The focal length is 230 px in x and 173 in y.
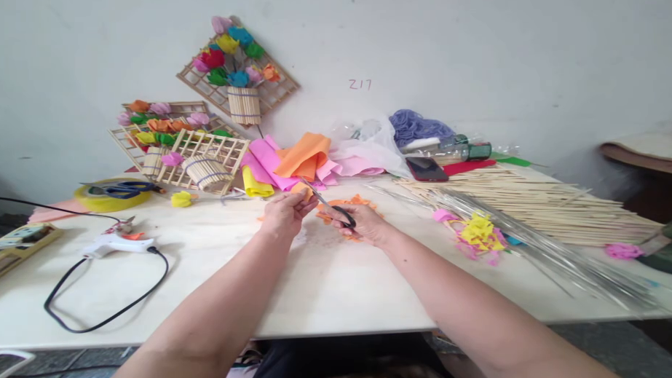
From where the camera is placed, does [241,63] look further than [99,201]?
Yes

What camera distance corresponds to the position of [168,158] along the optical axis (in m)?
0.52

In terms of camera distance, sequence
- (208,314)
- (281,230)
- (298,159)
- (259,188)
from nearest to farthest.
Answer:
(208,314), (281,230), (259,188), (298,159)

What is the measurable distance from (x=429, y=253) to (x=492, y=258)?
142 mm

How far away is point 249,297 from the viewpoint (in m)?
0.23

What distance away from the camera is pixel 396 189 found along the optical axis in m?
0.56

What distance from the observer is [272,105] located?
0.69 meters

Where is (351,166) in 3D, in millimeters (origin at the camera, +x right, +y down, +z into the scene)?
(39, -75, 622)

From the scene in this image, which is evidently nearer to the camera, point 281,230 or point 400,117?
point 281,230

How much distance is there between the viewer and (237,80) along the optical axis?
1.950ft

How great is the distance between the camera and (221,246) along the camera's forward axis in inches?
14.23

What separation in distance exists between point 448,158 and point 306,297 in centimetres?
63.9

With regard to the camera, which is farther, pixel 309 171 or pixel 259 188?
pixel 309 171

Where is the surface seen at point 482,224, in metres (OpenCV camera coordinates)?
(0.229, 0.076, 0.365)

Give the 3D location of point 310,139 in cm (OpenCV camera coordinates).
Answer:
(-7.4, -18.0, 66.7)

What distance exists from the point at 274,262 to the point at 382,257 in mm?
166

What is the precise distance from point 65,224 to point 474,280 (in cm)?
71.8

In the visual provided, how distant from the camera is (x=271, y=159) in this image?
0.63 meters

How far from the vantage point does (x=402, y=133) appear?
0.72 meters

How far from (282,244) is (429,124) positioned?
63.4 centimetres

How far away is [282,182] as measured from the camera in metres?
0.56

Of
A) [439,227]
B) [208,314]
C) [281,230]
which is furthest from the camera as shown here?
[439,227]

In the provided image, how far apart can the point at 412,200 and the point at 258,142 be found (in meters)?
0.48
